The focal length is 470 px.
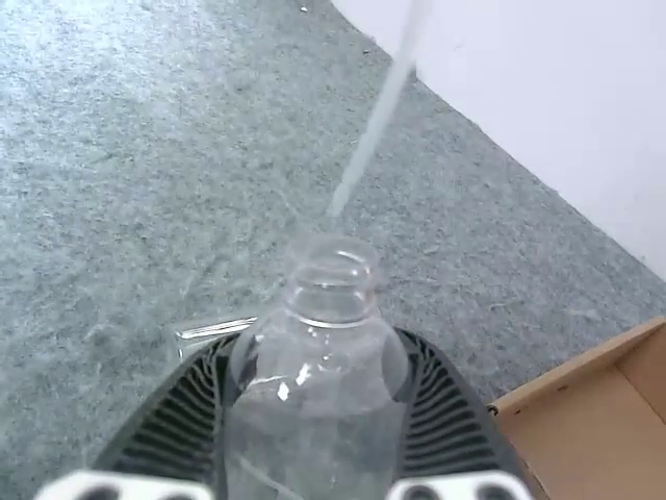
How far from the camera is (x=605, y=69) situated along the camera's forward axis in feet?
1.409

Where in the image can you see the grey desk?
(95, 156)

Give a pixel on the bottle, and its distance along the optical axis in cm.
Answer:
(324,407), 11.2 cm

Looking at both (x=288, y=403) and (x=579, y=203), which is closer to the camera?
(x=288, y=403)

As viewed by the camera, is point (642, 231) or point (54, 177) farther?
point (642, 231)

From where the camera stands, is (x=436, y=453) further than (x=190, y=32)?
No

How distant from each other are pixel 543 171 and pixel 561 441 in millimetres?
287

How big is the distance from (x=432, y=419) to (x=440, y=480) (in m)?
0.018

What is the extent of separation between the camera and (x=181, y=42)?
457mm

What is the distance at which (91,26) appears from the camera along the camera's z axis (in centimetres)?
43.3

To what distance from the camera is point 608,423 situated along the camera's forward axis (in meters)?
0.339

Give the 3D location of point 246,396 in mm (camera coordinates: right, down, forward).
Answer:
(-22, 34, 109)

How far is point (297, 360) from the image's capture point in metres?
0.115

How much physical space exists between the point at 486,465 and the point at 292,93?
44.5 cm

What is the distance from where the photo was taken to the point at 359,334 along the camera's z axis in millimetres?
119

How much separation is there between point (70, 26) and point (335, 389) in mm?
460

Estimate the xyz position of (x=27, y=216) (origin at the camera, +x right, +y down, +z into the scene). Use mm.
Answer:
(-196, -22, 294)

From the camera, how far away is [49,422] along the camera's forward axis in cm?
23.0

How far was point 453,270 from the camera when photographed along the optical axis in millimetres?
382
